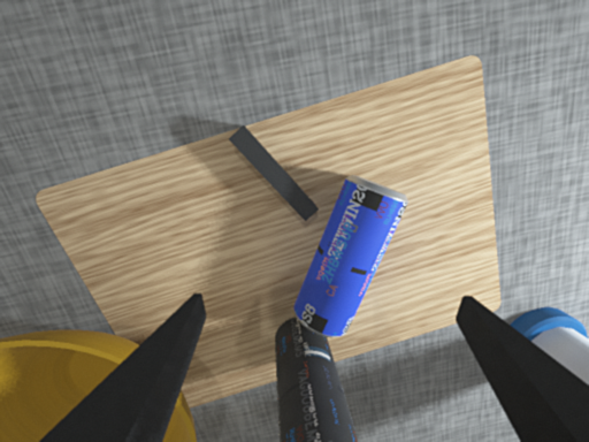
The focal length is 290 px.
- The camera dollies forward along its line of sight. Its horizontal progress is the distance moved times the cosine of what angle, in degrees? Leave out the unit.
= 72
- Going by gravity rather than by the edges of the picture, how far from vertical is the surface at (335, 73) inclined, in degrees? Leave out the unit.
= 90
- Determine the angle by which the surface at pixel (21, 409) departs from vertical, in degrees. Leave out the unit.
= 42
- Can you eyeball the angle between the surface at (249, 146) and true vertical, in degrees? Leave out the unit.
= 90
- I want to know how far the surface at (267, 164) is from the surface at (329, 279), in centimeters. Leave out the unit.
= 10
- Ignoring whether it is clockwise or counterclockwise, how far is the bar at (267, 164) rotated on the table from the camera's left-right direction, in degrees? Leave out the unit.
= 48
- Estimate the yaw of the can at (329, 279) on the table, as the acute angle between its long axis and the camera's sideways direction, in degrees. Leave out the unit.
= 70
